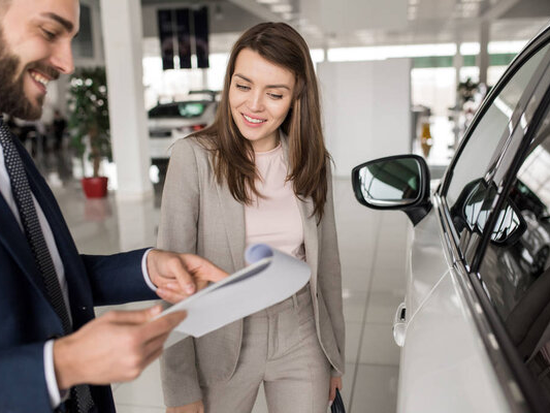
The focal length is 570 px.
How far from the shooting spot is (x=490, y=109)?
5.50 feet

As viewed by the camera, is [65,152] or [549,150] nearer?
[549,150]

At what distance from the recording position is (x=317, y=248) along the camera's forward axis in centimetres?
147

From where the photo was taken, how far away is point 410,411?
0.84m

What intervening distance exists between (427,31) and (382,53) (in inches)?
212

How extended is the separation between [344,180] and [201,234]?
8104mm

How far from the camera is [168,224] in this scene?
1358mm

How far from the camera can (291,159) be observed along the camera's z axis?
1.52 meters

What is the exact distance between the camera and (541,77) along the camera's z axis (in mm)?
1053

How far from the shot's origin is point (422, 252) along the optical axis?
150cm

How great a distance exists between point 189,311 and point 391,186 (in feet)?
3.83

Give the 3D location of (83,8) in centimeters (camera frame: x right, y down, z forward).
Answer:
(-520, -535, 1548)

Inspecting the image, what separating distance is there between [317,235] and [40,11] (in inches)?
34.7

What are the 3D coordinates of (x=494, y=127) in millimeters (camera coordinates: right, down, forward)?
(588, -211, 1521)

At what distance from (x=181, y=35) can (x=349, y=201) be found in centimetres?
662

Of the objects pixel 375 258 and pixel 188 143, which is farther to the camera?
pixel 375 258

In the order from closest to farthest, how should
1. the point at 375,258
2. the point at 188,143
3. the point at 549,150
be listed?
the point at 549,150
the point at 188,143
the point at 375,258

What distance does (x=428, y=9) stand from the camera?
53.9ft

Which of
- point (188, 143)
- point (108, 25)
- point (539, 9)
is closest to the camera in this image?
point (188, 143)

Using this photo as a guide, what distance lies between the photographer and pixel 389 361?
9.98 feet

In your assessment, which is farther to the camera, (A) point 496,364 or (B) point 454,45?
(B) point 454,45

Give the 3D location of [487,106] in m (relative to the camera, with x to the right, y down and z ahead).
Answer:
(0.62, -0.29, 1.65)

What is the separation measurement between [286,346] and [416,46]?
2802 cm
